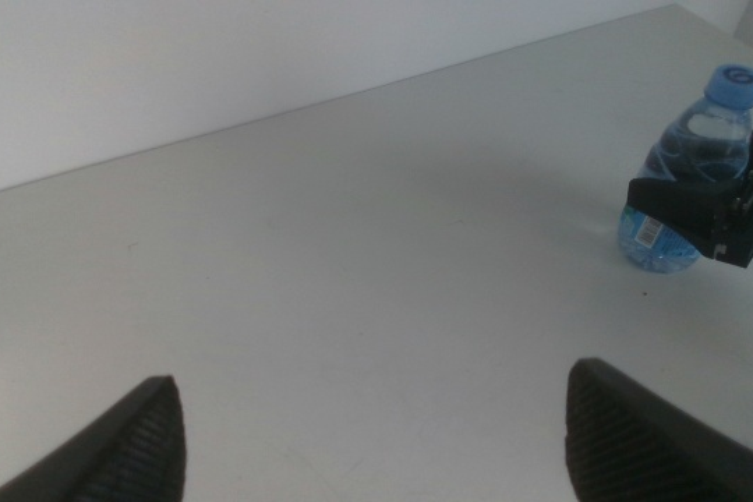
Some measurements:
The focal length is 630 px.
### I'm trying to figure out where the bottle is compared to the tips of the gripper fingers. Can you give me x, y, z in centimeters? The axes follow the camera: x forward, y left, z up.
(30.9, -22.6, 9.8)

